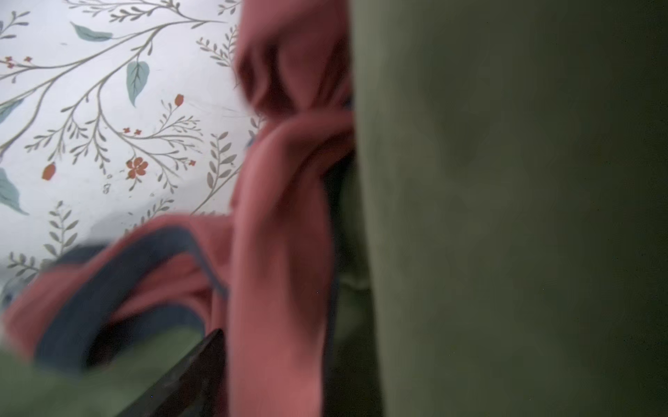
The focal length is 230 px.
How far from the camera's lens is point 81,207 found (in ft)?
0.459

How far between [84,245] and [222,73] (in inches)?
5.23

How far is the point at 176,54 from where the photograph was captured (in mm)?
167

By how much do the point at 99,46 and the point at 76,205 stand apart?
0.105m

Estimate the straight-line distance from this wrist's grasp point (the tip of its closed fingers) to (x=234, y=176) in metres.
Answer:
0.114

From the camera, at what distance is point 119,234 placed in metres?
0.140

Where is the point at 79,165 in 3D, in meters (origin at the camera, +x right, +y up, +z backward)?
(-0.157, 0.025, -0.144)

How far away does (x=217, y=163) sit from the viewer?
156 mm

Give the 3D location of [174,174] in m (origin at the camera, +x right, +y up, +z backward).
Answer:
(-0.103, 0.020, -0.151)

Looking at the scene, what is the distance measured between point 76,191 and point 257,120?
11.5 cm

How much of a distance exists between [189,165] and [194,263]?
6.7 centimetres

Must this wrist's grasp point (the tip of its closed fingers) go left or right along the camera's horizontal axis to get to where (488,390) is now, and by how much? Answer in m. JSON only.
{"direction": "right", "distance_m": 0.037}

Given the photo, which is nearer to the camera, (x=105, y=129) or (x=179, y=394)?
(x=179, y=394)

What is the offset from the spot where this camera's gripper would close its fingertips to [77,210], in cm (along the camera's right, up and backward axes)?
(-15.2, 5.0, -4.5)

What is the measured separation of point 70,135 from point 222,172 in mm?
95

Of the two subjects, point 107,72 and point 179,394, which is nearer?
point 179,394

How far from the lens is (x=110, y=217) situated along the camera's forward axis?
0.462 ft

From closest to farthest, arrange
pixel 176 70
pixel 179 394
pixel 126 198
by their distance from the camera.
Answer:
pixel 179 394, pixel 126 198, pixel 176 70

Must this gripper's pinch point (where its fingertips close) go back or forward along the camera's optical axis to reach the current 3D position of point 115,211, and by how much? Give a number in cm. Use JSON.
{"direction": "forward", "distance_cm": 4.8}

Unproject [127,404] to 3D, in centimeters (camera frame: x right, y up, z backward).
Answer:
(-8.9, -7.9, -10.1)

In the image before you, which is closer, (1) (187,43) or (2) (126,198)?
(2) (126,198)

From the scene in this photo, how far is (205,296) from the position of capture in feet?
0.390

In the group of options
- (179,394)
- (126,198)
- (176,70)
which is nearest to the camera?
(179,394)

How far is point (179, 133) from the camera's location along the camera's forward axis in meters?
0.157

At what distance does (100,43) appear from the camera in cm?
16.1

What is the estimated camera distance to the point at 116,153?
149 mm

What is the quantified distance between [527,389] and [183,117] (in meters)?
0.204
